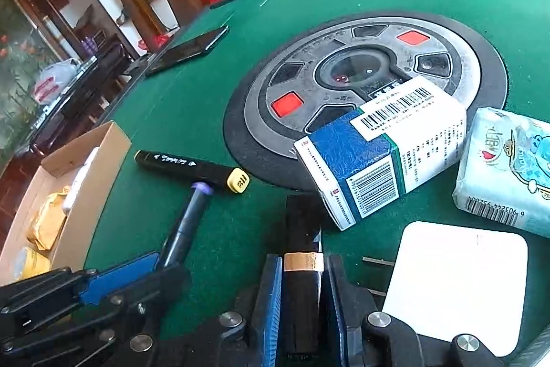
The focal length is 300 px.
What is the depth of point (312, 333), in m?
0.10
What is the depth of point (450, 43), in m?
0.19
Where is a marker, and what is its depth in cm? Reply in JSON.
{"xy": [192, 169], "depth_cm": 18.9}
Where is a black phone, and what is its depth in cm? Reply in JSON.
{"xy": [198, 46], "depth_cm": 37.2}
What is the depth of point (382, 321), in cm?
7.6
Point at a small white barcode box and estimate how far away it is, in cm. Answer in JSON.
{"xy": [394, 143], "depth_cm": 11.1}
